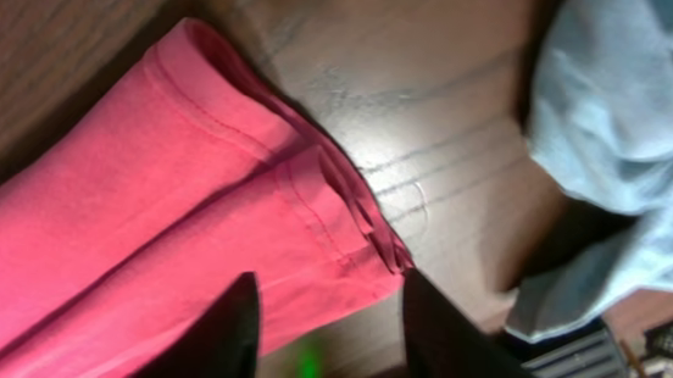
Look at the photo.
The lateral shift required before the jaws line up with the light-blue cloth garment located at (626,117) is 9.2 centimeters right.
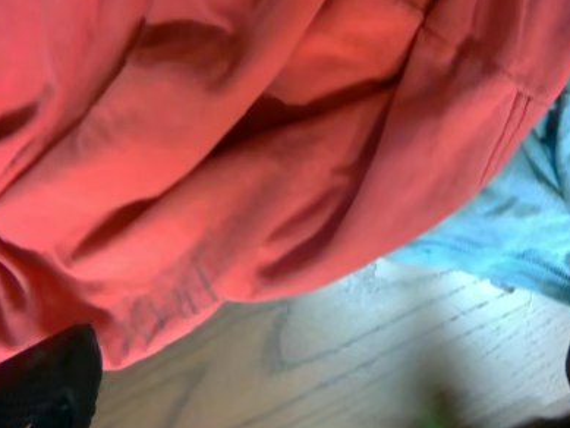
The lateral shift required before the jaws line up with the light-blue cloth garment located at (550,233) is 12.6 centimeters right.
